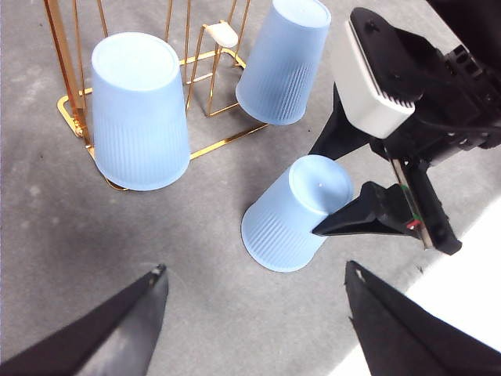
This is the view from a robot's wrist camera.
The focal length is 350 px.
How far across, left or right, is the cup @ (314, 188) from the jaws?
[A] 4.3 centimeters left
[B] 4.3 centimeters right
B
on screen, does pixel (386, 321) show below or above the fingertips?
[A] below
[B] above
A
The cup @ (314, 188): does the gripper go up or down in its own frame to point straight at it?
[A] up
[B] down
B
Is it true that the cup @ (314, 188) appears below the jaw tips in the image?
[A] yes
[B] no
B
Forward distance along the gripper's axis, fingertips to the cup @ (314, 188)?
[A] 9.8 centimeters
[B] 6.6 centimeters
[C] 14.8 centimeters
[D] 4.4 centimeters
C
